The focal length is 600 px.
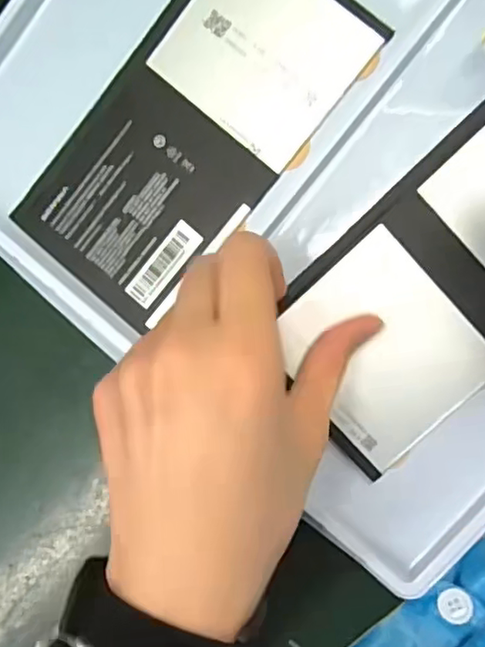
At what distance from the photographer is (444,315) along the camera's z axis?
260mm

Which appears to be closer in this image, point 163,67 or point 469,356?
point 469,356

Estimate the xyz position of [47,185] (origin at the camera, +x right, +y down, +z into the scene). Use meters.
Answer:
(-0.094, -0.066, 0.297)

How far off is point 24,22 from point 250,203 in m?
0.14

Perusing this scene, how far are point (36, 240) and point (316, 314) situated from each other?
0.14 m

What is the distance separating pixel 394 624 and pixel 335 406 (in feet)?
0.56

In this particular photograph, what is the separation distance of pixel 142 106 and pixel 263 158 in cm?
6.3

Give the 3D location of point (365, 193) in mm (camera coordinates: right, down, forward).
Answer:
(56, -59, 277)

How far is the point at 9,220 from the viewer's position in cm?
29.8

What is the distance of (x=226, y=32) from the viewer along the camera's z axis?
283 mm

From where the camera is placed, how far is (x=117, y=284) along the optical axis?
28.9cm

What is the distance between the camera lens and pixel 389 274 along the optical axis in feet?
0.86

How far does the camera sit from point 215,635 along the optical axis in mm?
190

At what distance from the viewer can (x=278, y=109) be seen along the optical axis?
0.28 metres

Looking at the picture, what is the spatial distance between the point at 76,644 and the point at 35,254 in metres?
0.18

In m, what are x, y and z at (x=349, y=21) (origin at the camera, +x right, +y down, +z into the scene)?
(0.047, -0.131, 0.273)

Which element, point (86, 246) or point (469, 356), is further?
point (86, 246)

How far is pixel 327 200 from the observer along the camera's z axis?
0.907 feet

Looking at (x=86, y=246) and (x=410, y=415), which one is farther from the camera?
(x=86, y=246)

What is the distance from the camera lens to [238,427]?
0.19 meters

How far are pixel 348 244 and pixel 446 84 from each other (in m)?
0.08
